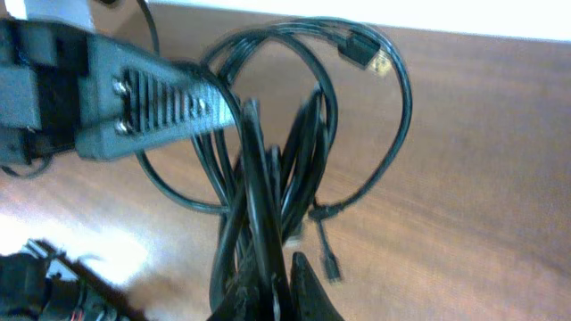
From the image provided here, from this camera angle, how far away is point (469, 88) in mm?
519

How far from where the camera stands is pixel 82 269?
21.01 inches

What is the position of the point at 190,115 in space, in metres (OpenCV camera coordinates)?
(-0.054, -0.026, 0.169)

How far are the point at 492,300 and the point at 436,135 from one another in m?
0.25

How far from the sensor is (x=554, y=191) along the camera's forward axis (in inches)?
15.94

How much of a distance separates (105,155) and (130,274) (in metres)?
0.43

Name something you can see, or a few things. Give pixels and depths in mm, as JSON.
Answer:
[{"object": "gold-tipped plug", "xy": [365, 52], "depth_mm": 167}]

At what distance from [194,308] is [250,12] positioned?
2.426ft

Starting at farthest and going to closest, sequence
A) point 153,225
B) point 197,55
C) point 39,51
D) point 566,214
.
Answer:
point 197,55
point 153,225
point 566,214
point 39,51

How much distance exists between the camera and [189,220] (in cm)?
52.9

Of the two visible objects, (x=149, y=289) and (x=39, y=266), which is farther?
(x=149, y=289)

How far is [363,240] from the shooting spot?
17.20 inches

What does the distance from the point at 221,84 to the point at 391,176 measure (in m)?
0.38

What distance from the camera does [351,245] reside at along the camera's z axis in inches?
17.21

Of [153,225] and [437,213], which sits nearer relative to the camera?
[437,213]

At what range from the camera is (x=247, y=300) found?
62 millimetres

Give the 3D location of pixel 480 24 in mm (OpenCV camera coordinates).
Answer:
(387, -266, 562)

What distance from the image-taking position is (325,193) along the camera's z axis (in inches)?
19.24
